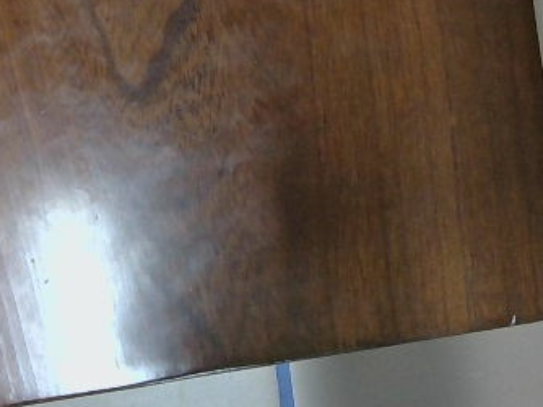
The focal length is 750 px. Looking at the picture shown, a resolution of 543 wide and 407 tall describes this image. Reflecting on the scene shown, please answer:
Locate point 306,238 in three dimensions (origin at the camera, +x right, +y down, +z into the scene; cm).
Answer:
(1.4, 1.4, 30.1)

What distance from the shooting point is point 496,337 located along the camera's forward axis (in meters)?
0.522

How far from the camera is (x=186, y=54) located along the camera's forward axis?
0.968 ft

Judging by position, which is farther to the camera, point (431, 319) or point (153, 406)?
point (153, 406)

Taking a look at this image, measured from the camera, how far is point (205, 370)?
1.001ft

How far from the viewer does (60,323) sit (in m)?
0.303

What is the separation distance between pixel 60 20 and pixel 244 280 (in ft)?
0.411

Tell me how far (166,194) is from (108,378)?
7.9cm

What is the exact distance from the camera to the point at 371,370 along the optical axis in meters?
0.524

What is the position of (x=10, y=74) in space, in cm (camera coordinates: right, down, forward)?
(-10.3, -5.1, 29.6)

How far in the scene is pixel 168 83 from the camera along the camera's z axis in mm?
296

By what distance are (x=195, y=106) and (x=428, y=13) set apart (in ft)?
0.319

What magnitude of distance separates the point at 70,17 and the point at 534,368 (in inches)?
15.57

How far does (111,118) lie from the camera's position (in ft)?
0.975

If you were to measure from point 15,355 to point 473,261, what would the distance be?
18.8 centimetres

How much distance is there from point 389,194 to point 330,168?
0.025m

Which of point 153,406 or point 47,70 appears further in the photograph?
point 153,406

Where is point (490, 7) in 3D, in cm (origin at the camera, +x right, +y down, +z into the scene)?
(8.4, -7.6, 29.2)

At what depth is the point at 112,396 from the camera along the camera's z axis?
1.724 ft

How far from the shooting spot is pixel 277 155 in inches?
11.74

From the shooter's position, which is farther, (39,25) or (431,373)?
(431,373)
